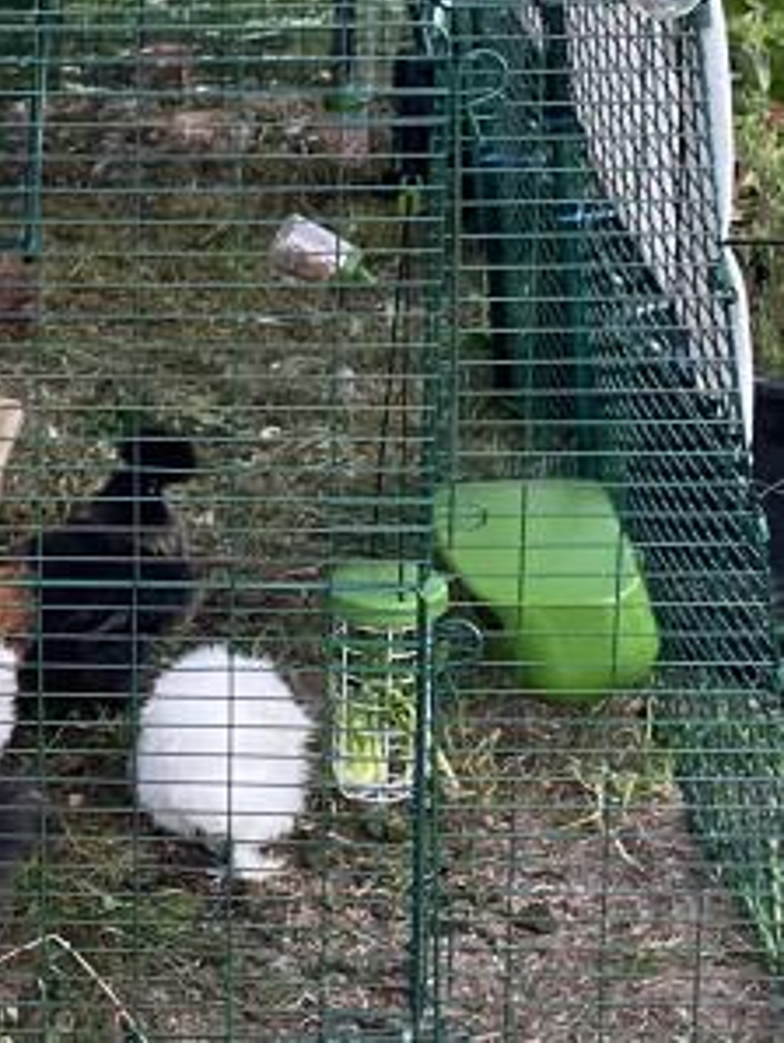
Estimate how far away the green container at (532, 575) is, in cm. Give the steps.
Edges: (440, 556), (638, 558)
True span ≈ 26.1 cm
Apparent span = √((638 − 440)² + (558 − 556)²) = 198 px
Focal length ≈ 2510 px
Depth = focal length × true span ÷ apparent span = 2510 × 26.1 ÷ 198 = 330.9 cm
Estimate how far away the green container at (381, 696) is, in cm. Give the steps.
Edges: (389, 559), (389, 803)
True span ≈ 29.4 cm
Apparent span = 803 − 559 = 244 px
Depth = focal length × true span ÷ apparent span = 2510 × 29.4 ÷ 244 = 302.4 cm
